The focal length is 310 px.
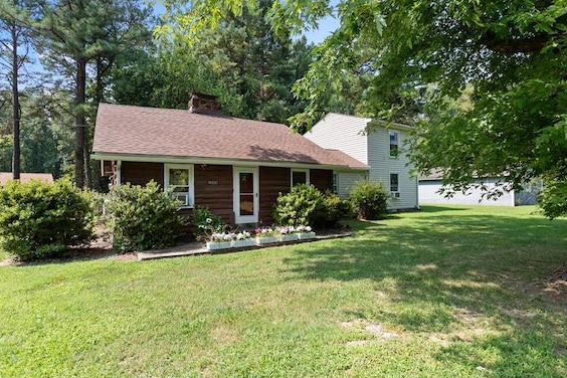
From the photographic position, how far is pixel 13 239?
7.02 m

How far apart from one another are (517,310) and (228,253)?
5775 millimetres

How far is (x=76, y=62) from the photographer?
21181 mm

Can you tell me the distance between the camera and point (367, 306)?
4.26 metres

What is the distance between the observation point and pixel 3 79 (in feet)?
72.1

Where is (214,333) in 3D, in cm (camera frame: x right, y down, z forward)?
(-77, 162, 355)

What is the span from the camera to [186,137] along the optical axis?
11064mm

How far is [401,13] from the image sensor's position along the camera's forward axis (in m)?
4.34

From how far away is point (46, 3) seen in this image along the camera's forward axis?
66.1 ft

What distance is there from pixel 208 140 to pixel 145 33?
49.5 feet

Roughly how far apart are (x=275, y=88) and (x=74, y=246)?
19139 mm

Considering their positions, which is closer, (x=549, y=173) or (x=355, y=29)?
(x=355, y=29)

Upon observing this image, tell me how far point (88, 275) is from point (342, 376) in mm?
5205

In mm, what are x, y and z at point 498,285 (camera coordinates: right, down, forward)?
(3468, 1547, 5062)

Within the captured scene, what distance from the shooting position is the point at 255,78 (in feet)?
81.0

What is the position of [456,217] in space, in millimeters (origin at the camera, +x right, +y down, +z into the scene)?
(8512, 1397, 15320)

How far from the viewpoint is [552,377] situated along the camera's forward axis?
2.66 meters

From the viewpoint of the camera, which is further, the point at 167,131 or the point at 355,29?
the point at 167,131

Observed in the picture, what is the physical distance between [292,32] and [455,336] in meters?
5.16

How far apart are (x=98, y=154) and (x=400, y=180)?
16.4 m

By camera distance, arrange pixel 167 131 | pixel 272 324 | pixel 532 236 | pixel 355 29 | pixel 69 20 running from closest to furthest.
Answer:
pixel 272 324 < pixel 355 29 < pixel 532 236 < pixel 167 131 < pixel 69 20

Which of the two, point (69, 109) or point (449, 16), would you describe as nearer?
point (449, 16)

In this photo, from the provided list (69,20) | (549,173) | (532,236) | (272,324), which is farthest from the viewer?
(69,20)
